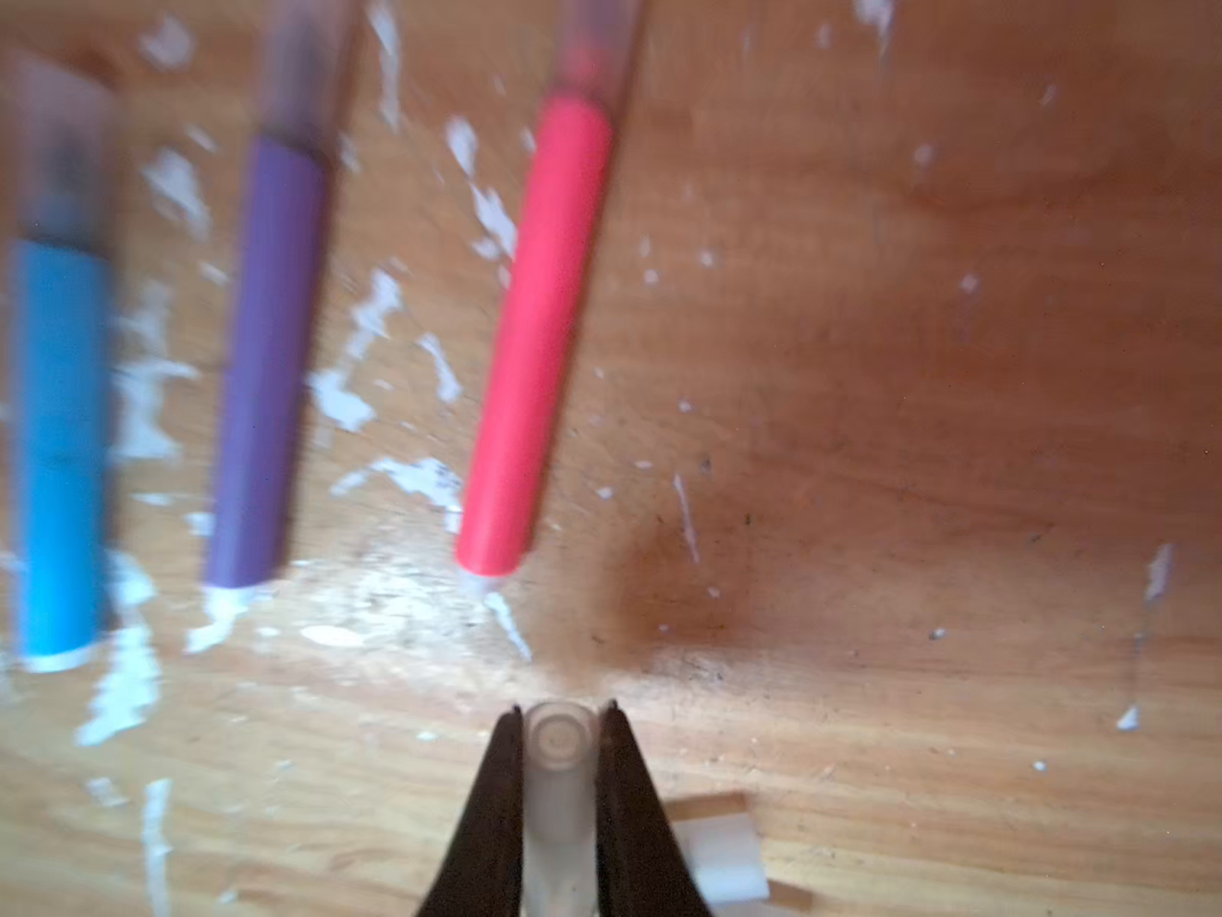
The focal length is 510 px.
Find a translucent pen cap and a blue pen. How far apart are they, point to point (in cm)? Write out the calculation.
Translucent pen cap: pixel (306, 43), depth ≈ 11.2 cm
Blue pen: pixel (67, 103), depth ≈ 12.2 cm
Difference across the image ≈ 6.2 cm
Depth difference = 12.2 − 11.2 = 1.0 cm
Straight-line distance = √(difference across the image² + depth difference²) = √(6.2² + 1.0²) = 6.3 cm
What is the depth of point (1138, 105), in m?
0.10
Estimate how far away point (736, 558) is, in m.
0.12
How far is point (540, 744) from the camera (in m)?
0.09
